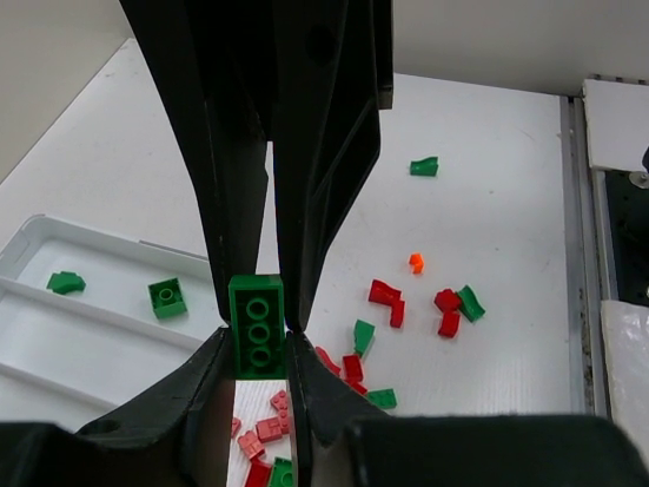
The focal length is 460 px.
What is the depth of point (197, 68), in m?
0.121
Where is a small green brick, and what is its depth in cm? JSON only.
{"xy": [167, 300], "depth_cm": 46.0}
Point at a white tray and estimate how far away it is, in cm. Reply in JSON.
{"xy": [26, 353], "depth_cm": 45.6}
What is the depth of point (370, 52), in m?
0.136
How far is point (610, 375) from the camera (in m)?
0.425
